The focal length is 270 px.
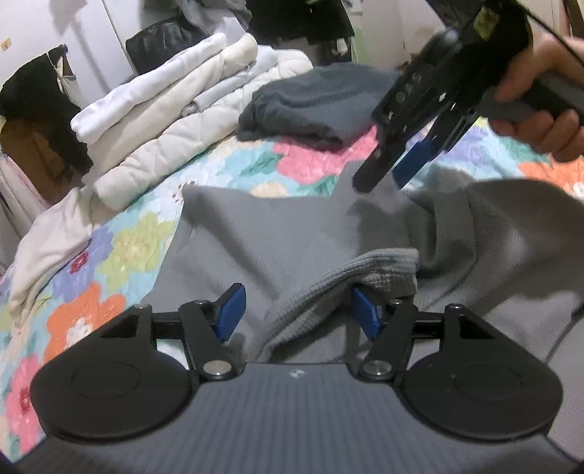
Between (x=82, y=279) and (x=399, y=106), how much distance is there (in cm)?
42.5

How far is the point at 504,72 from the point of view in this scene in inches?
4.57

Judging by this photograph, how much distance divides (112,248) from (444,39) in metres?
0.432

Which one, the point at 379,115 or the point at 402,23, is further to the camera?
the point at 402,23

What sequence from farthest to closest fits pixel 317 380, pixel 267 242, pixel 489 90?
pixel 267 242 > pixel 489 90 > pixel 317 380

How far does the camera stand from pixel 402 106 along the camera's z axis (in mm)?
138

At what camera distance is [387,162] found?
17.6cm

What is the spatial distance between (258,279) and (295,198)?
0.097 metres

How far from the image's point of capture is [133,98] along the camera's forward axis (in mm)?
359

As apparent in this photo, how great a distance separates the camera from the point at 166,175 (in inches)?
16.81

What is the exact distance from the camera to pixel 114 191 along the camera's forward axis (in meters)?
0.376

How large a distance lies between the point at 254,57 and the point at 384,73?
0.264 m

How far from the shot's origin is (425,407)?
43 mm

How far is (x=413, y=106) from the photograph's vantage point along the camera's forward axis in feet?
0.444

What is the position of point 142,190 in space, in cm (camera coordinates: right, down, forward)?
(-25.8, -6.1, 40.8)

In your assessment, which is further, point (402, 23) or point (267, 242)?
point (402, 23)

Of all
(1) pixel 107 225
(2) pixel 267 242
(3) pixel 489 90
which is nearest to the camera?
(3) pixel 489 90

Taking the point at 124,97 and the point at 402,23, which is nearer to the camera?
the point at 124,97

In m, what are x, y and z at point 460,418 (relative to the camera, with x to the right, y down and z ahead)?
(0.034, 0.039, 0.037)

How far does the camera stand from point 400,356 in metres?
0.063

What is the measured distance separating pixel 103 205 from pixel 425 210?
0.543 m

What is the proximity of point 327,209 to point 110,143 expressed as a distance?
0.382m

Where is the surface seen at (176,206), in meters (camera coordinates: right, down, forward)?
(-0.167, -0.027, 0.357)
